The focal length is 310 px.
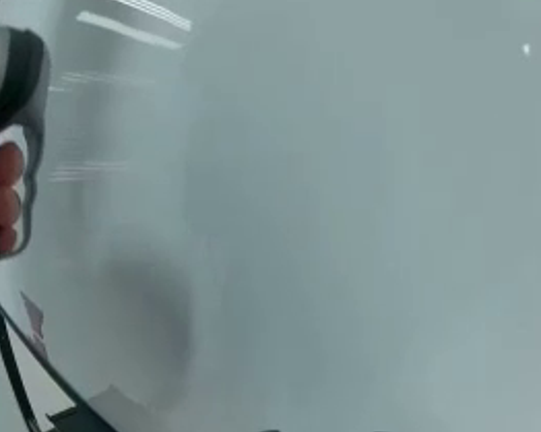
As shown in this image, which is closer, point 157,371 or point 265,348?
point 265,348

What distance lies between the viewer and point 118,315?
24.6cm

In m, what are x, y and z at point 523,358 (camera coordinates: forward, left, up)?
(0.089, -0.099, -0.053)

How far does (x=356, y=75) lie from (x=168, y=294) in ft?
0.574

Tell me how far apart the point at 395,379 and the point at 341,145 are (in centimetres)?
11.0

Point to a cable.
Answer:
[7, 344]

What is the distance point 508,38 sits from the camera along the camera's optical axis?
9.5 centimetres

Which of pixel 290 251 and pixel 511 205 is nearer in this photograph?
pixel 511 205

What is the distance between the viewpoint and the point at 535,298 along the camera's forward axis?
0.288ft

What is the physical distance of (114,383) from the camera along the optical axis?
10.23 inches

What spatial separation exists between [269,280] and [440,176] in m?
0.099

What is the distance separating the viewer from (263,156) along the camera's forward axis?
0.538 ft

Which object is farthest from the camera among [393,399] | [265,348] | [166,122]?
[166,122]

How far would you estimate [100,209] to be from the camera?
0.260 m

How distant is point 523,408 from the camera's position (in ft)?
0.284

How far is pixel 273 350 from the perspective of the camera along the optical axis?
0.528 feet

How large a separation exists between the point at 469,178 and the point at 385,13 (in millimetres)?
82

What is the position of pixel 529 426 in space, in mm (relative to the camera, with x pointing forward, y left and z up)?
(84, -108, -85)
